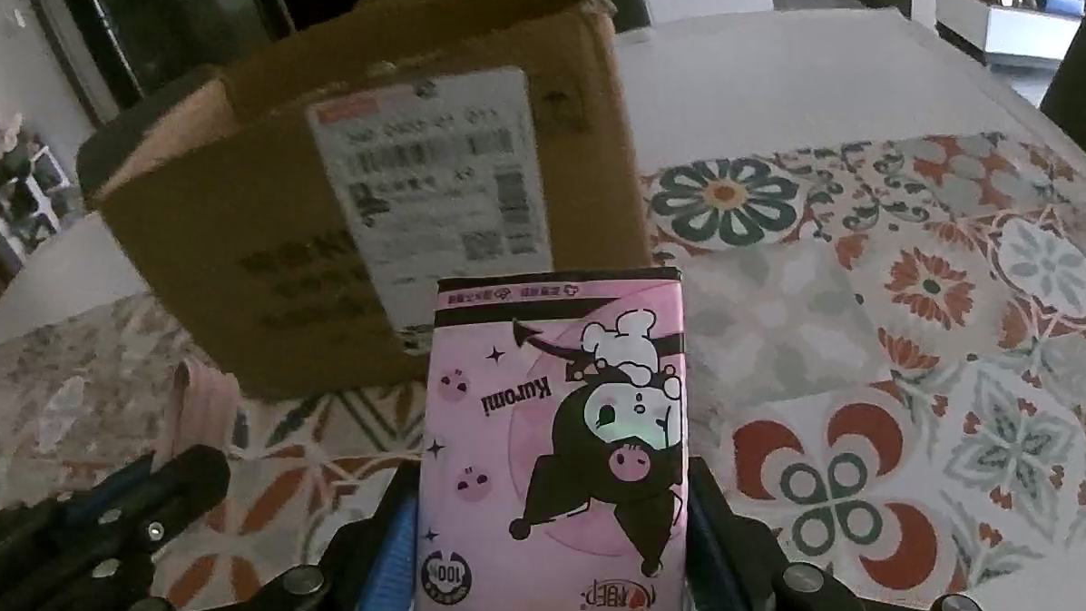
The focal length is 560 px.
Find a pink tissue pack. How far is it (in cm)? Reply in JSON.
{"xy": [553, 458], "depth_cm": 10.0}
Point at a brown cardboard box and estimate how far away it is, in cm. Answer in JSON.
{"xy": [226, 212], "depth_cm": 19.3}
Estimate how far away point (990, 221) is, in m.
0.26
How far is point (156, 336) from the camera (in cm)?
37.4
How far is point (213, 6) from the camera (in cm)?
126.9
